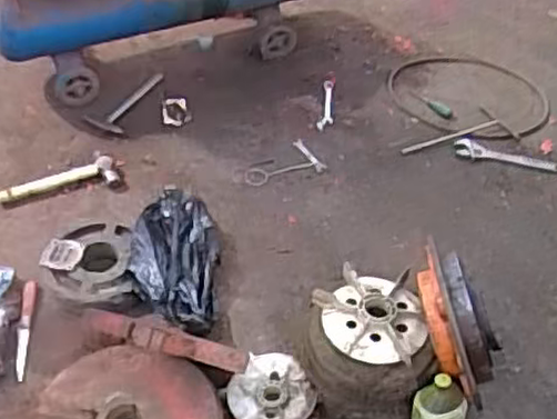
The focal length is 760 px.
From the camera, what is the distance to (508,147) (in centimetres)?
209.4

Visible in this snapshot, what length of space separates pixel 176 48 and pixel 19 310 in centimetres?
102.5

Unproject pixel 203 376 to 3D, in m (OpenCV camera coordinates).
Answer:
(-0.150, 0.334, 1.520)

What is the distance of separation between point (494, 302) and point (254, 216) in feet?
2.016

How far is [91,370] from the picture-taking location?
1.471 metres

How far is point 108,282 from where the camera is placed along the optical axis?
5.539 feet

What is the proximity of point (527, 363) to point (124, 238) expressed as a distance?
0.952 m

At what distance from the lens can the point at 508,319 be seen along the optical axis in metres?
1.717

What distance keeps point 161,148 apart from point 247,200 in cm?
30.7

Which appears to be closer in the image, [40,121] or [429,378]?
[429,378]

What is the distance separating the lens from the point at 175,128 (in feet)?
7.012

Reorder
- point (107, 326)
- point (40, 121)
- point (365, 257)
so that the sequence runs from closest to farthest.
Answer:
point (107, 326) < point (365, 257) < point (40, 121)

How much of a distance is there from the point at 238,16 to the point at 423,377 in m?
1.360

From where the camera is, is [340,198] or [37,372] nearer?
[37,372]

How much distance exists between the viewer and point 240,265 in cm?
177.0

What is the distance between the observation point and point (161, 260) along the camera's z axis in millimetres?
1703

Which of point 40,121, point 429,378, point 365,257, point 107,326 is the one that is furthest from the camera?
point 40,121

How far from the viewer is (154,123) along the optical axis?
7.118 ft

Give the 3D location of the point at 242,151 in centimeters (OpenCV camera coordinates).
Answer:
(-9.7, -15.6, 209.7)

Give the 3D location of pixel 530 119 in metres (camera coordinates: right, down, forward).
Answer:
(0.724, -0.258, 2.170)

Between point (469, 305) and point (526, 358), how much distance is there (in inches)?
14.01

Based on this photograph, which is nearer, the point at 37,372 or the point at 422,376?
the point at 422,376

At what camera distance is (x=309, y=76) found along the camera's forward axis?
231.3cm
